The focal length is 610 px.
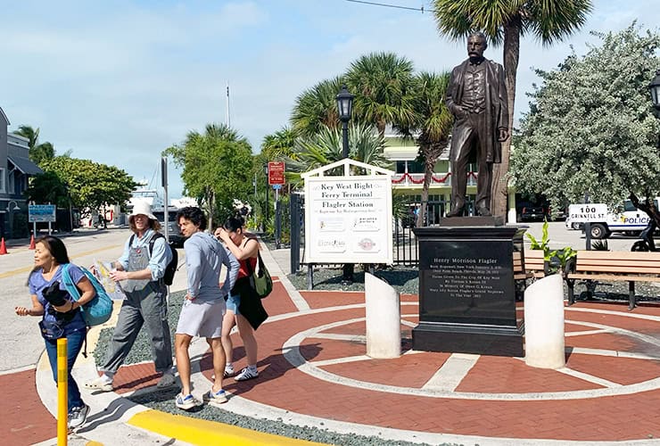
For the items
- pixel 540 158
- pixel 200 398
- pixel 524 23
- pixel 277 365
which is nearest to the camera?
pixel 200 398

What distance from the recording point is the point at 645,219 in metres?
28.2

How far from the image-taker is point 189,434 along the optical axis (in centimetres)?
469

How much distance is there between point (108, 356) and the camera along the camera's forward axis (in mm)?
5766

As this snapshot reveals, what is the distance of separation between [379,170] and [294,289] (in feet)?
10.4

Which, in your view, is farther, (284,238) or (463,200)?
(284,238)

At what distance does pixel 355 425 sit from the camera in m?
4.73

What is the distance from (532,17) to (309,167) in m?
9.28

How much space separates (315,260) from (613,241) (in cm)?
2005

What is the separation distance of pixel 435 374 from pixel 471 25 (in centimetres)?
1592

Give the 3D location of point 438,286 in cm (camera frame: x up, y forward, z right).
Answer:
(-74, 710, 126)

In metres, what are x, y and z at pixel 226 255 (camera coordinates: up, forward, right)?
(-0.30, 5.54, -0.94)

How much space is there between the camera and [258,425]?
479cm

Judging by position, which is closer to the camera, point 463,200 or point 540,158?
point 463,200

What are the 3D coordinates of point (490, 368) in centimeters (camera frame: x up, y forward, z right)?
(-151, 630, 165)

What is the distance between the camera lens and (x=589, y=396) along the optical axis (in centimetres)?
531

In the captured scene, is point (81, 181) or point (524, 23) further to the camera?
point (81, 181)

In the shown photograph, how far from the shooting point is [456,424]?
473 centimetres

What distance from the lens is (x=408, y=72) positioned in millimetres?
27125

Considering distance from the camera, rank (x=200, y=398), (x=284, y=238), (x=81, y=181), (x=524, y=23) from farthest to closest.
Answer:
1. (x=81, y=181)
2. (x=284, y=238)
3. (x=524, y=23)
4. (x=200, y=398)

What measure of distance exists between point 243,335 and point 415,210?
1769 cm

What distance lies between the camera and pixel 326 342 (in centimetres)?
768

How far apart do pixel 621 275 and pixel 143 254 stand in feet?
27.0
